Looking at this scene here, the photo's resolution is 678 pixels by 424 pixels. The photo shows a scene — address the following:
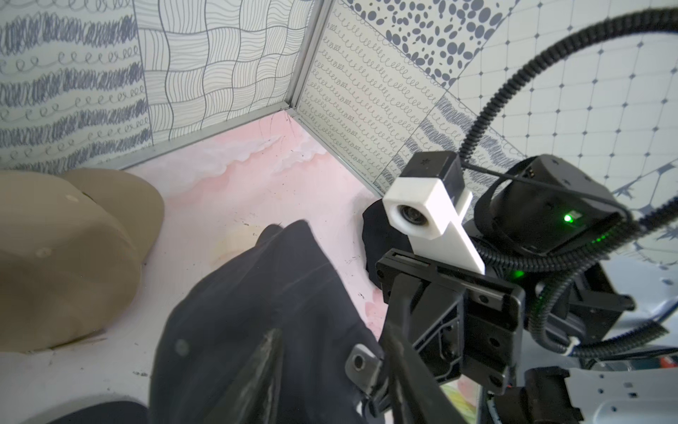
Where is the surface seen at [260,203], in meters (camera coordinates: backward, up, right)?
(-0.460, 0.005, -0.143)

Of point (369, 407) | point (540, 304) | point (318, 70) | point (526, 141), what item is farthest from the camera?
point (318, 70)

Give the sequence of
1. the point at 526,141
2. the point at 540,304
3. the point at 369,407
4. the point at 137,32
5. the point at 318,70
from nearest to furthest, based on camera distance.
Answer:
1. the point at 369,407
2. the point at 540,304
3. the point at 137,32
4. the point at 526,141
5. the point at 318,70

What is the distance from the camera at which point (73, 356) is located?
0.255 metres

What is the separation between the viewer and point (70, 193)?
0.245m

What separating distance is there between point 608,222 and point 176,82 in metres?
0.541

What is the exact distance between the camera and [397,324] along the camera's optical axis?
155mm

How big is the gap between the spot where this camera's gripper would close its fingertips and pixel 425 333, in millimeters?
79

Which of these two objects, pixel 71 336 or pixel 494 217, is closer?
pixel 494 217

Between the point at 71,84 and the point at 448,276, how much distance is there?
462mm

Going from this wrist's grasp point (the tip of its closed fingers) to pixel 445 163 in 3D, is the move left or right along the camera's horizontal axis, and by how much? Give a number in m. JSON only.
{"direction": "right", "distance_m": 0.064}

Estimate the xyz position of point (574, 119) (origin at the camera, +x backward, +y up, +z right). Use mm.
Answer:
(-429, 146, 434)

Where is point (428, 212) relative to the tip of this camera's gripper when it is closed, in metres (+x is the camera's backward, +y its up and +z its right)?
(-0.035, 0.047, 0.052)

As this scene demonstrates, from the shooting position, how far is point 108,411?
0.237m

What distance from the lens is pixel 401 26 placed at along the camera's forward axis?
50.5 cm

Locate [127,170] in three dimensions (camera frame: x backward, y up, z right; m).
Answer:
(-0.386, 0.054, -0.336)

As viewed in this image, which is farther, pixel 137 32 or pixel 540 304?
pixel 137 32

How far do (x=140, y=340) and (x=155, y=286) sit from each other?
0.201ft

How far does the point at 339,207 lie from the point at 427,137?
26.9 cm

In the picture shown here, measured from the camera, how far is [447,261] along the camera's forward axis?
17.6 centimetres

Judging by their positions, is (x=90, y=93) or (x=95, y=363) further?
(x=90, y=93)

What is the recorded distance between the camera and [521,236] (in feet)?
0.566

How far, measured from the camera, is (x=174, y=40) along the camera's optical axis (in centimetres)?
35.4

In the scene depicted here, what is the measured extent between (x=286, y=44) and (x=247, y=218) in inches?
15.76

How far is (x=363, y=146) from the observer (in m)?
0.690

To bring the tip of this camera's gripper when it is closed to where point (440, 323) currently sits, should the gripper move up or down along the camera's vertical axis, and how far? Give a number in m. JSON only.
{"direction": "down", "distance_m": 0.019}

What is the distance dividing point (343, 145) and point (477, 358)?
62.8 centimetres
